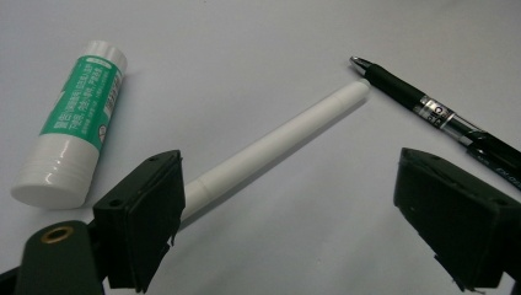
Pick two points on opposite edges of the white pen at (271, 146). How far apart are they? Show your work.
Physical span ≈ 1.2 cm
Endpoints: (265, 136), (278, 156)
Span in the image = sqrt((278 - 265)^2 + (156 - 136)^2) = 24 px
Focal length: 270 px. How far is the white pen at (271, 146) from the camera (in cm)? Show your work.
Depth = focal length * physical span / span in the image = 270 * 1.2 / 24 = 13.5 cm
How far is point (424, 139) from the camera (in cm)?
15.4
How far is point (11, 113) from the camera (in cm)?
15.7
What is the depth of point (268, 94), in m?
0.172
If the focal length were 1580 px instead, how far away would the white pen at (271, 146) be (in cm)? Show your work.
Depth = focal length * physical span / span in the image = 1580 * 1.2 / 24 = 79.0 cm
